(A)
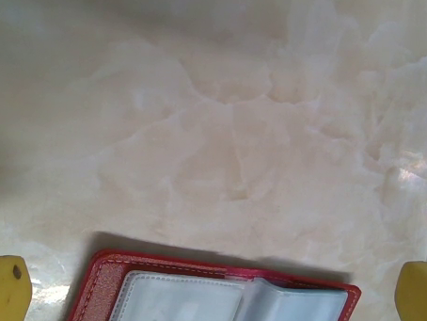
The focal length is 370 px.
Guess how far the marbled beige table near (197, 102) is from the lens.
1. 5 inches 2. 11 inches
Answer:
1
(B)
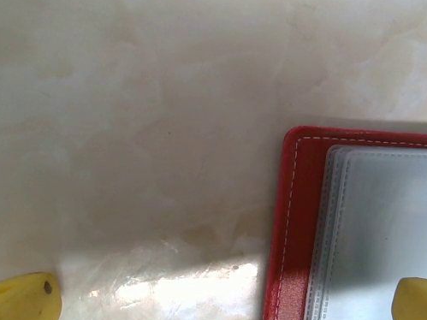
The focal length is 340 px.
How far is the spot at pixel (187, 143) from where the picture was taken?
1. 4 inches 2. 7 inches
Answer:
1
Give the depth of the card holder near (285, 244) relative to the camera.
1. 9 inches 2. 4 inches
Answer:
2
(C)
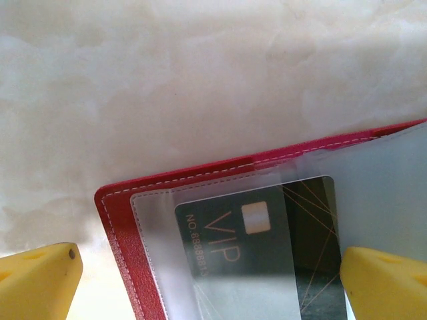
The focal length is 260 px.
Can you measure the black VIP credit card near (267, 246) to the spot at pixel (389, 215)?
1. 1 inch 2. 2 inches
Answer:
2
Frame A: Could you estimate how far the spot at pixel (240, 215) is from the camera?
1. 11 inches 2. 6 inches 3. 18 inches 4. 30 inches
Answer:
2
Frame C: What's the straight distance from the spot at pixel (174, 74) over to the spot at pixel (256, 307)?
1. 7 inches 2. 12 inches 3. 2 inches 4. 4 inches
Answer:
4
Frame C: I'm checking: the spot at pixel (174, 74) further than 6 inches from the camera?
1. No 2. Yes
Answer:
1
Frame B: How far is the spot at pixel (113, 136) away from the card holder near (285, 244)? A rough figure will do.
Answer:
2 inches
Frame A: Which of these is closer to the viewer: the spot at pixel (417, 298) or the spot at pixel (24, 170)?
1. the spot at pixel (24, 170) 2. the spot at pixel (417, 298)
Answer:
2
